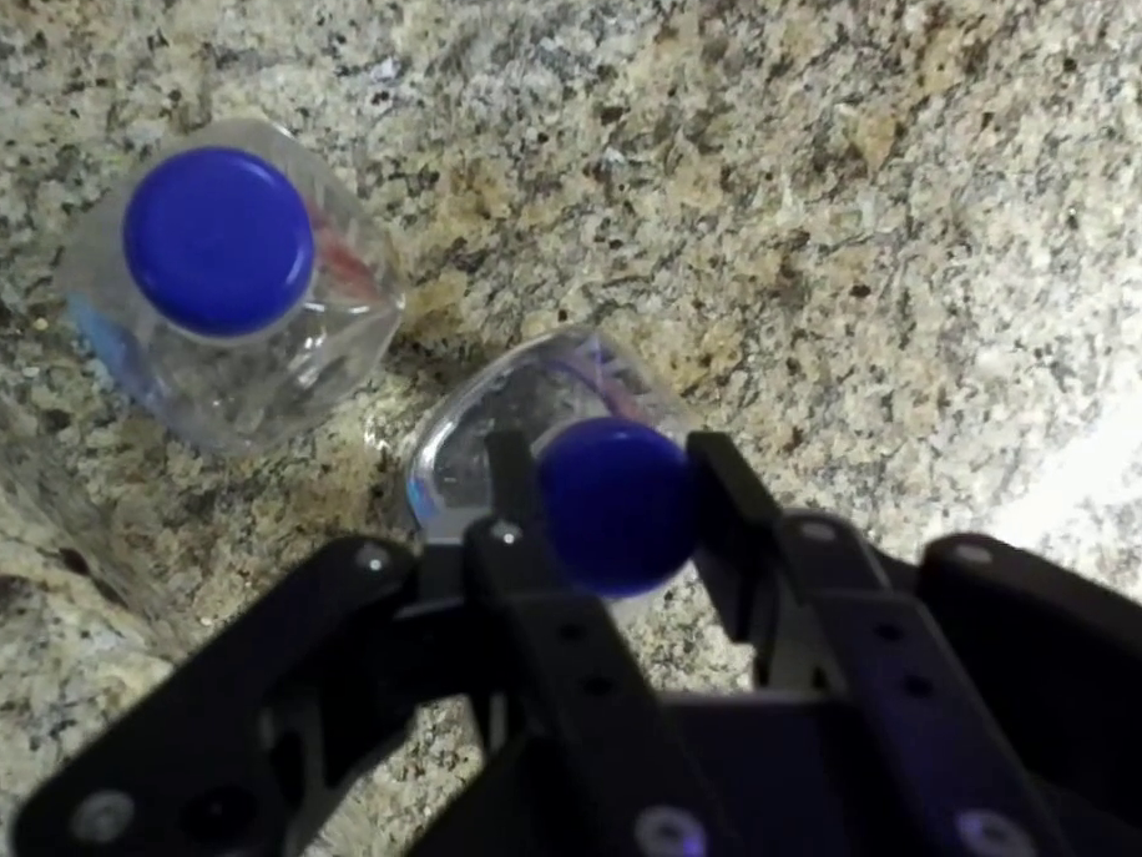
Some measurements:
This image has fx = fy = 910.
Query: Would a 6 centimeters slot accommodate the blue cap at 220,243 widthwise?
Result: Yes
